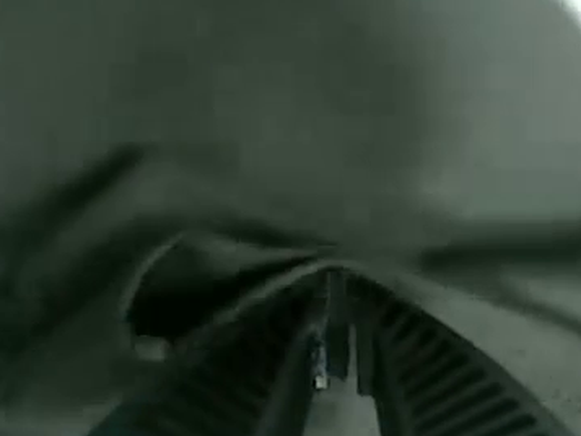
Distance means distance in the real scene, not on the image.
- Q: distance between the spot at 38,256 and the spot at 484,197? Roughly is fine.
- ~0.08 metres
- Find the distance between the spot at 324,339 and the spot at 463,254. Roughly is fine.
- About 0.03 metres.
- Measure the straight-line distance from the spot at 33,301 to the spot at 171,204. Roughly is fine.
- Around 0.03 metres, point to point.
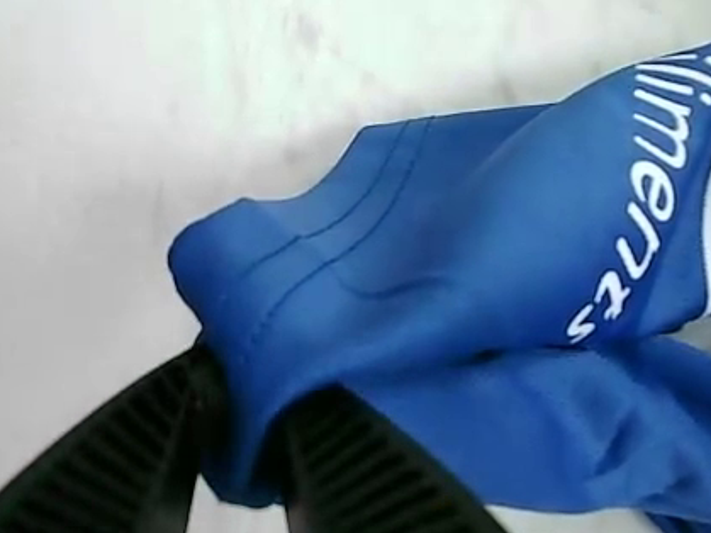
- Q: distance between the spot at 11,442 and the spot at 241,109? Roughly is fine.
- ~0.12 metres
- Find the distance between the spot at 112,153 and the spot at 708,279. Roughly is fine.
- About 0.17 metres.
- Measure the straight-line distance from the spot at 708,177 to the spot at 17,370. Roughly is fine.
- Around 0.20 metres, point to point.
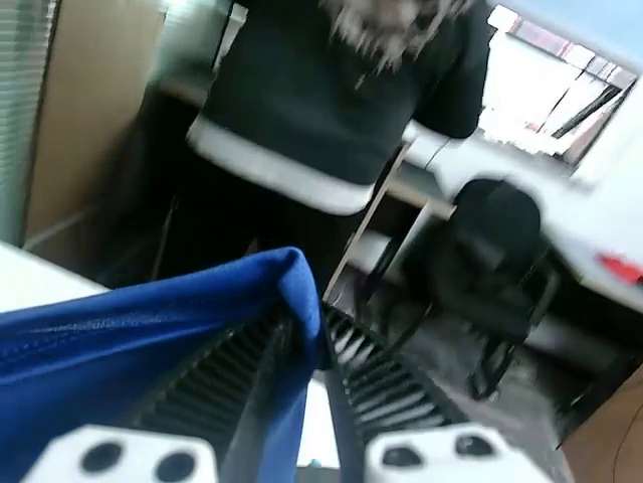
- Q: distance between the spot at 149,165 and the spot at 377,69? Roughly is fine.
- ~1.19 metres
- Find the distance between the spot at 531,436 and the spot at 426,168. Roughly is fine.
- About 1.17 metres.
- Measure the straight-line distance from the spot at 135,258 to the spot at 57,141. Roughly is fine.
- Around 0.65 metres, point to point.
